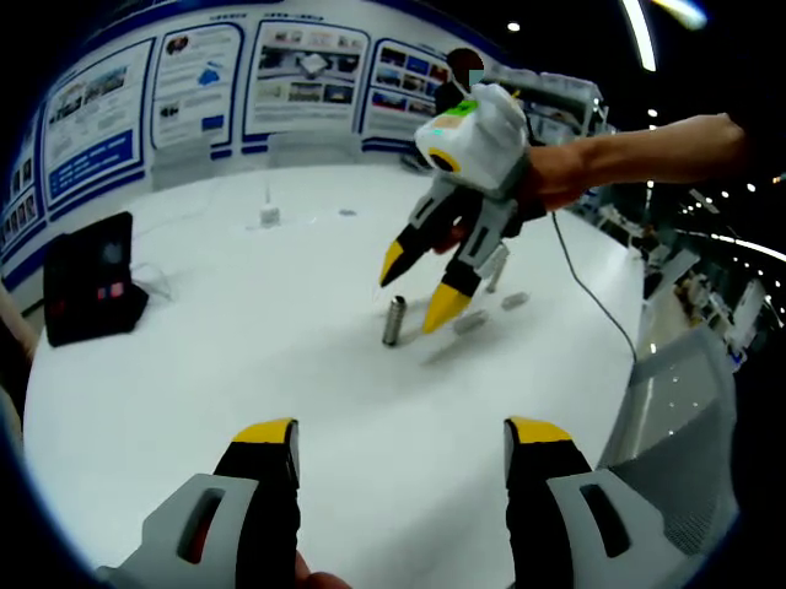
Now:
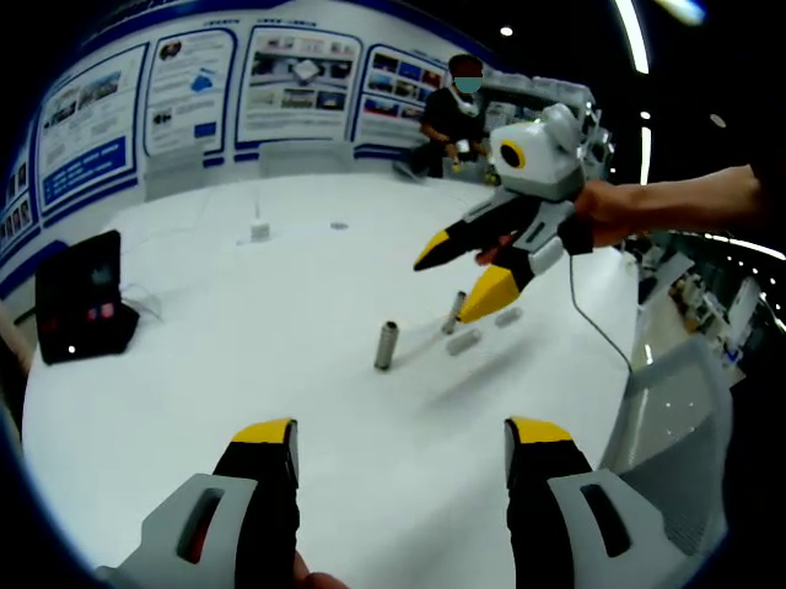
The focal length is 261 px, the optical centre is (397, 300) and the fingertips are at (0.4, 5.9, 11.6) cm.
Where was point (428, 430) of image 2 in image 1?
[434, 407]
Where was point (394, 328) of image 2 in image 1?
[402, 302]
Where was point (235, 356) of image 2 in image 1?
[242, 335]
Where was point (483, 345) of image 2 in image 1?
[489, 326]
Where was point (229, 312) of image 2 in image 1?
[237, 292]
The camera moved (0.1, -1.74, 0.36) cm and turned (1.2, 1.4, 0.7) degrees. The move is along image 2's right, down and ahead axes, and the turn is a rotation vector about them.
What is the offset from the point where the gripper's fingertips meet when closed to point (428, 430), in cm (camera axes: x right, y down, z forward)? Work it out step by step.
Same point in image 1: (434, 407)
Lens distortion: too large to triangulate
Estimated depth ≈ 20.9 cm
Right of the camera ≈ 2.7 cm
Down from the camera ≈ 11.4 cm
Offset = (right, down, depth) − fingertips = (2.7, 11.4, 20.9) − (0.4, 5.9, 11.6) = (2.3, 5.5, 9.3) cm
If I closed now, would that point be between the fingertips? no
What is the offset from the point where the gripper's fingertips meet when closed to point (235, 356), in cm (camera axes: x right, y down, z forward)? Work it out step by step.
Same point in image 1: (242, 335)
Lens distortion: too large to triangulate
Estimated depth ≈ 22.7 cm
Right of the camera ≈ -16.7 cm
Down from the camera ≈ 5.8 cm
Offset = (right, down, depth) − fingertips = (-16.7, 5.8, 22.7) − (0.4, 5.9, 11.6) = (-17.1, -0.1, 11.1) cm
If I closed now, would that point be between the fingertips? no
